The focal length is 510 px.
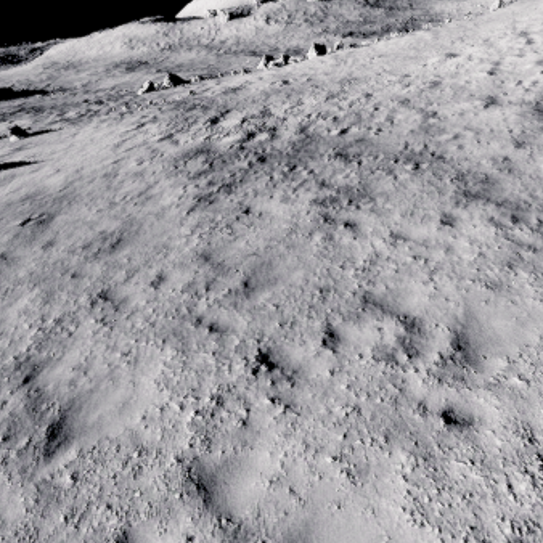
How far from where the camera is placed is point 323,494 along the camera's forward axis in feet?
17.8

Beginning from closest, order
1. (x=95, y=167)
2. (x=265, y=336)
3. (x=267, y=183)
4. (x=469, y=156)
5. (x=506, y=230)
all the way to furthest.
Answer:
1. (x=265, y=336)
2. (x=506, y=230)
3. (x=469, y=156)
4. (x=267, y=183)
5. (x=95, y=167)

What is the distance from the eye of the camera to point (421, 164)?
1325cm

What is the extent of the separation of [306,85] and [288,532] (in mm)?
26581

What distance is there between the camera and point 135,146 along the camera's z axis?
21.6 m

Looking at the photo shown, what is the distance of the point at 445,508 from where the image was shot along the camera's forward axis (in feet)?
16.4

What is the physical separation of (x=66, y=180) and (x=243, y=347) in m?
12.7

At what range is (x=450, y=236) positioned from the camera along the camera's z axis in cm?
972

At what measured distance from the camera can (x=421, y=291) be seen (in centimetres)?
842

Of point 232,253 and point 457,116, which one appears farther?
point 457,116

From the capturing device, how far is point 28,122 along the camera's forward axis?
144ft

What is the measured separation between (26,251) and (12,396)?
18.8 ft

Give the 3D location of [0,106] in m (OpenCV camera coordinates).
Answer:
(-31.67, -18.68, 65.76)

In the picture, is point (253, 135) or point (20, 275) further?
point (253, 135)

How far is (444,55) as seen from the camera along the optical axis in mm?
25757

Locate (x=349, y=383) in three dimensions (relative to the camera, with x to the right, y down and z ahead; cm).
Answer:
(108, 155, 687)

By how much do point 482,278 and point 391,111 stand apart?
462 inches

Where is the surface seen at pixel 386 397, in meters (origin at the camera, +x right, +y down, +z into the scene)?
(1.51, 1.67, 6.51)

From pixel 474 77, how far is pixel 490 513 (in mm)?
18804

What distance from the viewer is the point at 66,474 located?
250 inches

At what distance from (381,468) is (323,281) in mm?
4256

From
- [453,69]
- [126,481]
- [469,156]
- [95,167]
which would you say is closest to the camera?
[126,481]

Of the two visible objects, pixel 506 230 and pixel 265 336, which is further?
pixel 506 230
